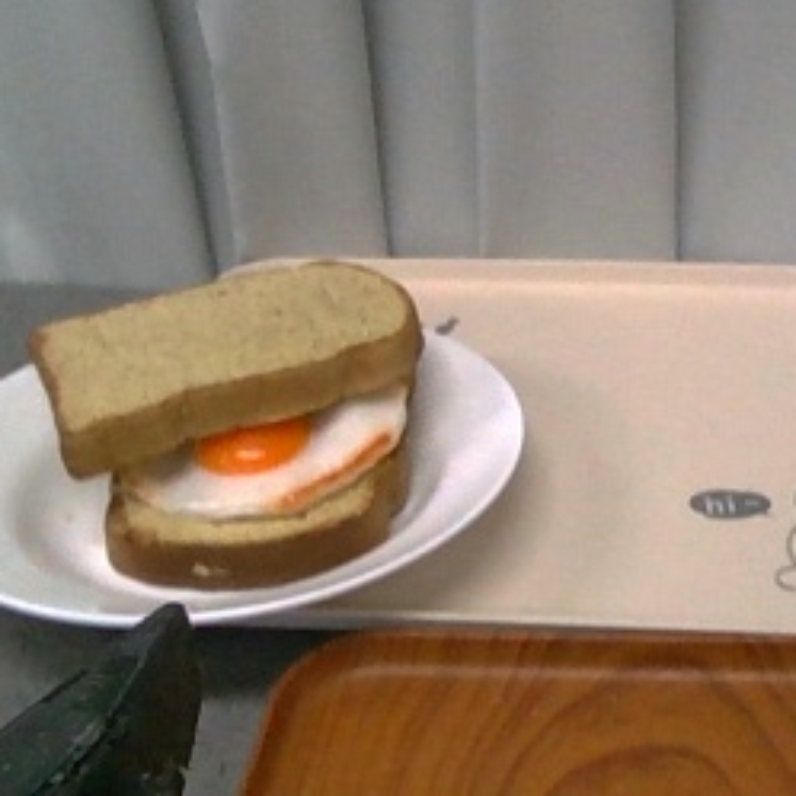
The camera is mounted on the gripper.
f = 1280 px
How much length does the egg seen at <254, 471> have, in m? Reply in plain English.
In the real world, the longest dimension of the egg seen at <254, 471> is about 0.092 m.
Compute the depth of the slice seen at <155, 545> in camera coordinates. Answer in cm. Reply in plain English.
The camera sees the slice seen at <155, 545> at a depth of 44.5 cm.
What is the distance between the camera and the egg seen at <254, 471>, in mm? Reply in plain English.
The depth of the egg seen at <254, 471> is 466 mm.
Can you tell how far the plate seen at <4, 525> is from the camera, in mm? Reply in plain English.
The range from the camera to the plate seen at <4, 525> is 468 mm.
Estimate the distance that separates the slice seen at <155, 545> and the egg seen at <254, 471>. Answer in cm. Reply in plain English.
Taking depth into account, the slice seen at <155, 545> and the egg seen at <254, 471> are 4.3 cm apart.
